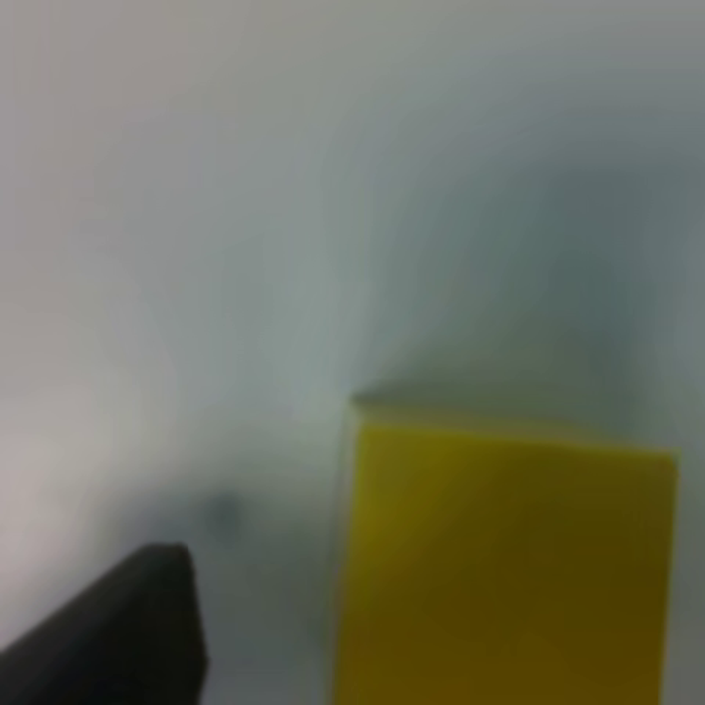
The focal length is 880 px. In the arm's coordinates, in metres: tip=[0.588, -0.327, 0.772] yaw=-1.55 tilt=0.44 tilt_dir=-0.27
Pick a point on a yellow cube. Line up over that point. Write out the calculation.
Yellow cube: at (507, 564)
Spot straight below the gripper: (501, 585)
Offset right in the picture ≈ -0.003 m
Offset up in the picture ≈ 0.007 m
Picture right, in the arm's axes = (cos(yaw), sin(yaw)) = (cos(-1.55), sin(-1.55)) = (0.021, -1.000)
Picture up, in the arm's axes = (-sin(yaw), cos(yaw)) = (1.000, 0.021)
Move = offset right × picture right + offset up × picture up = -0.003 × (0.021, -1.000) + 0.007 × (1.000, 0.021) = (0.007, 0.003) m
Goal = tip + move = (0.588, -0.327) + (0.007, 0.003) = (0.595, -0.324) m
Distance to move = √(0.007² + 0.003²) = 0.008 m
Lined up before the move (within 0.02 m)? 0.008 < 0.02, so yes
